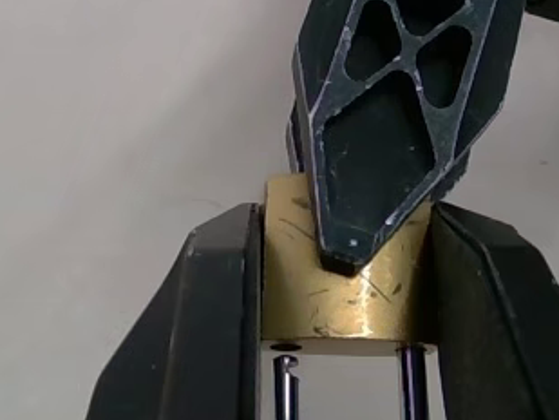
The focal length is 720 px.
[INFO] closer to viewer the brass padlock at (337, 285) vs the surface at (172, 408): the surface at (172, 408)
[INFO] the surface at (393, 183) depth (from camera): 8.6 centimetres
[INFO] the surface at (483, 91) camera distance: 8.8 centimetres
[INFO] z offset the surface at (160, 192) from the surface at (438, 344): 13.9 centimetres
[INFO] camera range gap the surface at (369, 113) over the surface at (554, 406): 2.9 centimetres
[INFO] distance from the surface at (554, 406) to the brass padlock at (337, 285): 3.1 centimetres
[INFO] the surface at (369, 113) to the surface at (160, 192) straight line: 14.7 centimetres
